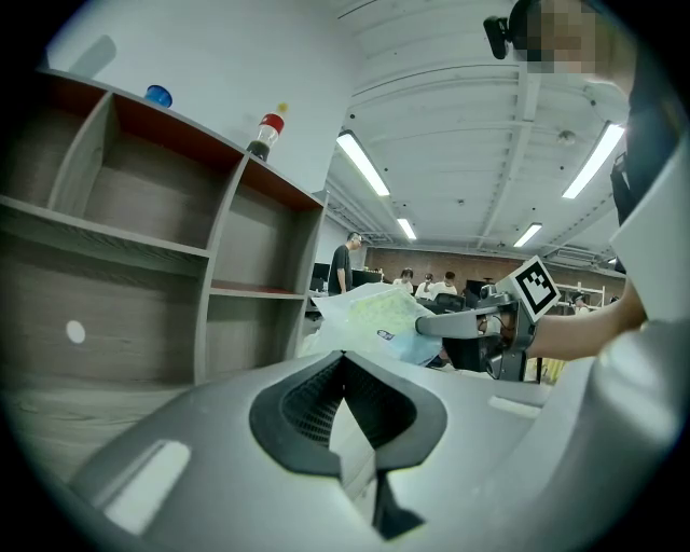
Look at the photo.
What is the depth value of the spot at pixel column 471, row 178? 74.4 inches
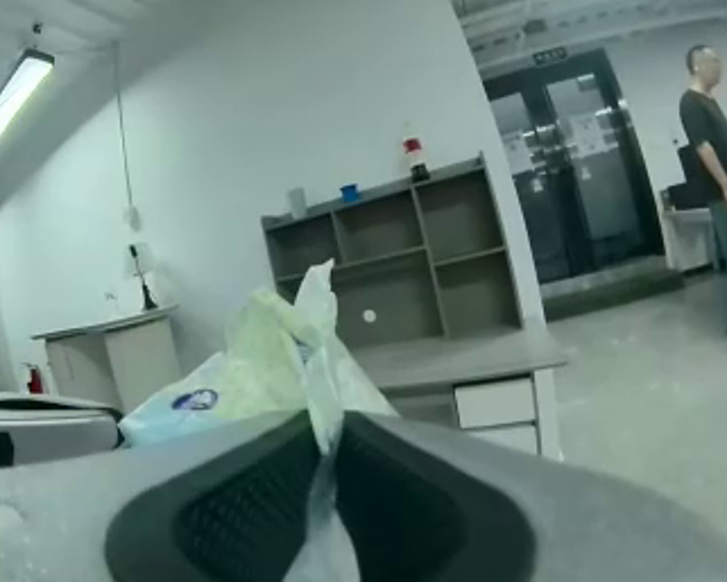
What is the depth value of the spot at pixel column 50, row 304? 87.3 inches
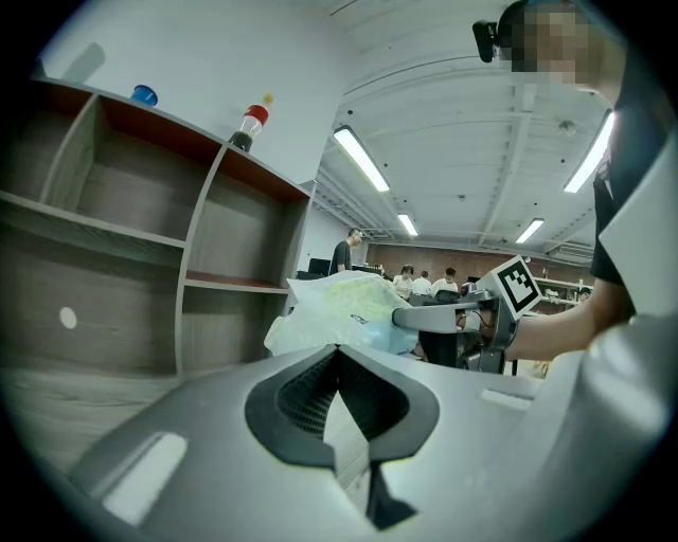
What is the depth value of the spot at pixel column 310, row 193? 17.1 inches
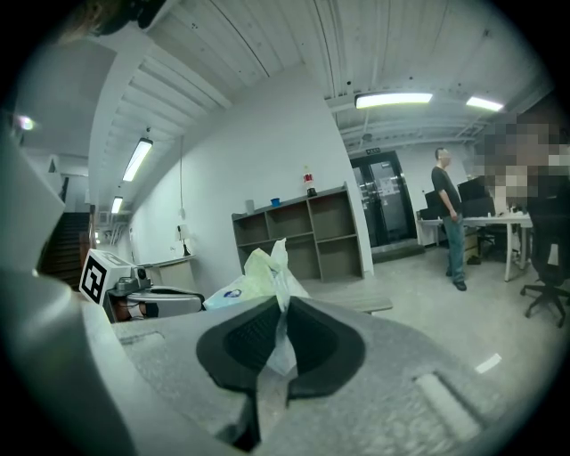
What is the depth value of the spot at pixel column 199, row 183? 55.3 inches
